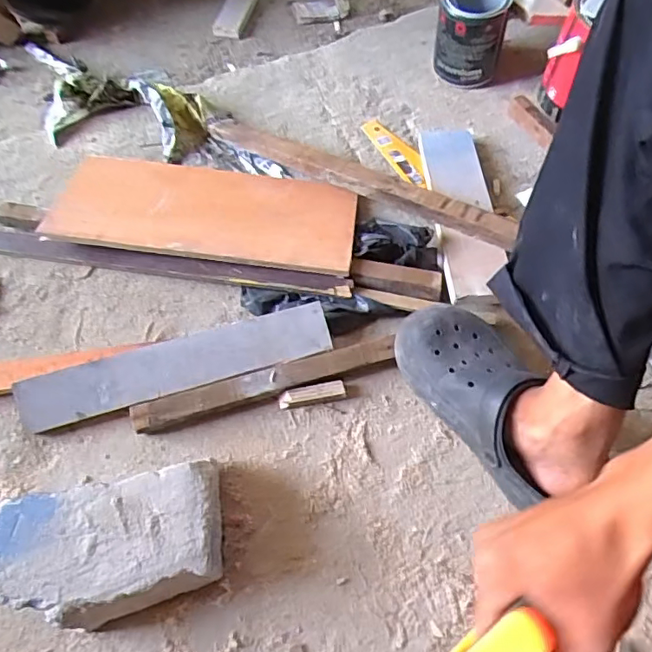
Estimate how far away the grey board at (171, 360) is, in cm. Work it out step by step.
Edge pixels: (18, 410), (327, 323)
True size ≈ 37.2 cm
Size in the image = √((327 - 18)² + (410 - 323)²) = 321 px
Focal length ≈ 540 px
Distance from the camera = focal length · true size / size in the image = 540 · 37.2 / 321 = 62.6 cm
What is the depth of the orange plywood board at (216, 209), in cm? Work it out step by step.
Edge pixels: (56, 199), (354, 237)
True size ≈ 40.4 cm
Size in the image = √((354 - 56)² + (237 - 199)²) = 300 px
Distance from the camera = focal length · true size / size in the image = 540 · 40.4 / 300 = 72.7 cm
